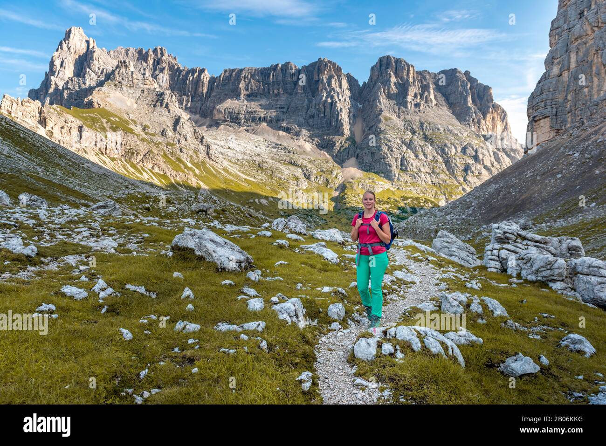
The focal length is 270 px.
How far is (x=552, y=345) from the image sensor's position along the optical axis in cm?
1177

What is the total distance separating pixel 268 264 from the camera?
20.2m

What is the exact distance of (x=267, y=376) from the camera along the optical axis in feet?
22.3

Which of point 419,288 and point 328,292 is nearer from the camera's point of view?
point 328,292

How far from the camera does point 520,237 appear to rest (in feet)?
121

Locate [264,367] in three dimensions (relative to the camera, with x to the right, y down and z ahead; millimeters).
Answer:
(-1019, 3794, 7059)

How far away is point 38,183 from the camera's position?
5422cm

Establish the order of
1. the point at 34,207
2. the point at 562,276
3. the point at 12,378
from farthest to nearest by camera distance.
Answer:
the point at 34,207 → the point at 562,276 → the point at 12,378

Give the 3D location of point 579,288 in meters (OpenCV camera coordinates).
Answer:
(22.86, 5.44, 22.33)

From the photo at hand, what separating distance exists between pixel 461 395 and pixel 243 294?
9.29 metres

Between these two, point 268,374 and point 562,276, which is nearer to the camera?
point 268,374

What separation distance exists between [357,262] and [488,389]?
5.53 meters

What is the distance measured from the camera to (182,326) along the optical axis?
29.9 ft

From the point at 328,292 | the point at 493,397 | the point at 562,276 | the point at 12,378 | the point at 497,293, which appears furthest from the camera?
the point at 562,276

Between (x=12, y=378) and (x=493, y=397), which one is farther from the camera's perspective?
(x=493, y=397)

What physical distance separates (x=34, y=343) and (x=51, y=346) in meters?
0.41

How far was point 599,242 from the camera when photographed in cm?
3912

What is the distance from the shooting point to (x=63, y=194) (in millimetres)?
53594

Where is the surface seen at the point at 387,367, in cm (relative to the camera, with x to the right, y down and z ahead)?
(237, 406, 757)

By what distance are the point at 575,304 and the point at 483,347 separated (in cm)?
1559

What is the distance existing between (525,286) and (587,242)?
98.5ft

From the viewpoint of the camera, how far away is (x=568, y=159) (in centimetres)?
7225

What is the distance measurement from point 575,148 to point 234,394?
10306 cm
